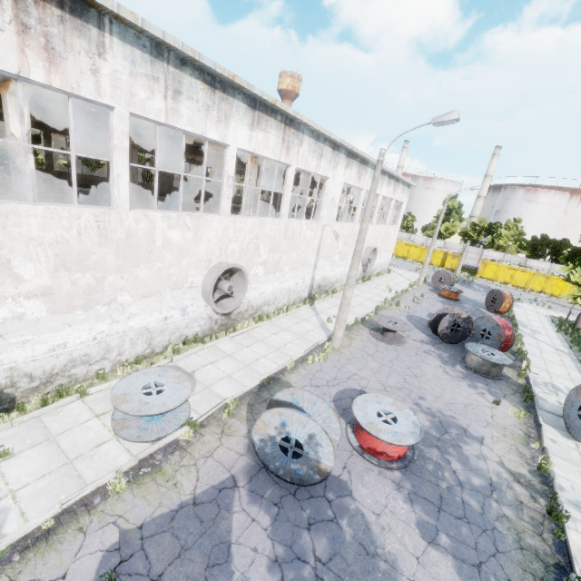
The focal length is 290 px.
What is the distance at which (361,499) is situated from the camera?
706cm

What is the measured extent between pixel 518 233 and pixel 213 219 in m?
51.5

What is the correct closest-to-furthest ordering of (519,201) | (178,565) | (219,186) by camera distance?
(178,565) < (219,186) < (519,201)

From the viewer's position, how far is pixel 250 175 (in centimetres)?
1623

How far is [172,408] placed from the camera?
25.0 feet

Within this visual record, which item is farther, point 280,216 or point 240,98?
point 280,216

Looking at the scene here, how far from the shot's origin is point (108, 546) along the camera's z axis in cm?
531

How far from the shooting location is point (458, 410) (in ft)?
36.4

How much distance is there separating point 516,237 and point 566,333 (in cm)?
2972

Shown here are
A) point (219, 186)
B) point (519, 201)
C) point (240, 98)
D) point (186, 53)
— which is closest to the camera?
point (186, 53)

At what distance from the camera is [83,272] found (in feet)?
26.9

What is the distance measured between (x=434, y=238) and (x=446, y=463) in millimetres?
24782

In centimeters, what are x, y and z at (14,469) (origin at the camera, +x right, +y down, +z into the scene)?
(-603, 392, 636)

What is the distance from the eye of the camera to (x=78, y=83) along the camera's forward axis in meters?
6.85

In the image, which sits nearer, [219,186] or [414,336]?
[414,336]

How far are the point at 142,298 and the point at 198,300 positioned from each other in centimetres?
246

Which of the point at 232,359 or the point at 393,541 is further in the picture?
the point at 232,359

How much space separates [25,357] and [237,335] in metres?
7.55

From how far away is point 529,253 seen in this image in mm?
48250

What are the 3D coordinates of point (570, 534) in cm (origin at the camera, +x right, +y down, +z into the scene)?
(688, 598, 713)

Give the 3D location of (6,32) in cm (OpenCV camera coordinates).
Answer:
(-560, -510, 574)

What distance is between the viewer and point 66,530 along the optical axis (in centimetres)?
548

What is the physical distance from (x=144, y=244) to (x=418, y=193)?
8267cm
